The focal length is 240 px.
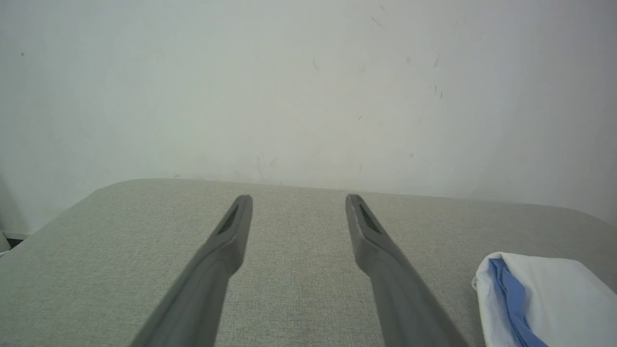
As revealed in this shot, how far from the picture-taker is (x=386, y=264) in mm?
67

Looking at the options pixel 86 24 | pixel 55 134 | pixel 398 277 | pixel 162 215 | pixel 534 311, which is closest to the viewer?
pixel 398 277

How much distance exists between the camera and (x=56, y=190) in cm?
63.7

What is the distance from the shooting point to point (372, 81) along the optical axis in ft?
1.69

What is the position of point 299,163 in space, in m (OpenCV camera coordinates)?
(-0.017, -0.012, 0.600)

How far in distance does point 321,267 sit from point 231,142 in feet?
1.31

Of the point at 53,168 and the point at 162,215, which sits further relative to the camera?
the point at 53,168

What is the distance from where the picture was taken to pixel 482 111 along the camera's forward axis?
0.55m

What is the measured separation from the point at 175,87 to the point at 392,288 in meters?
0.58

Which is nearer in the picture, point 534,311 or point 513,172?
point 534,311

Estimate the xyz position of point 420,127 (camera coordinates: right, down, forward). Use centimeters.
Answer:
(27.2, -9.7, 56.5)

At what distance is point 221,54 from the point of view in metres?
0.48

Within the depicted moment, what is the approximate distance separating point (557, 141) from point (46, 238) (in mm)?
1060

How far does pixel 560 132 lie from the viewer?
1.906 feet

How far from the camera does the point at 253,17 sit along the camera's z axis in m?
0.46

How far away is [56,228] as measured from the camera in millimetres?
322

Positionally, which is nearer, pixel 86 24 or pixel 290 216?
pixel 290 216

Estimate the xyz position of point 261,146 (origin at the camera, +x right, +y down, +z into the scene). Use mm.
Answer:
(-107, -52, 579)

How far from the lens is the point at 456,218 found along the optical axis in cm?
39.6

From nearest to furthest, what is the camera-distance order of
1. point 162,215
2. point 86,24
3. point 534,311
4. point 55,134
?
point 534,311 → point 162,215 → point 86,24 → point 55,134

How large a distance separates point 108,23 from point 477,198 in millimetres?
974

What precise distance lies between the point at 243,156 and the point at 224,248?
1.759ft

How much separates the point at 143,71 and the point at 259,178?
1.129 feet
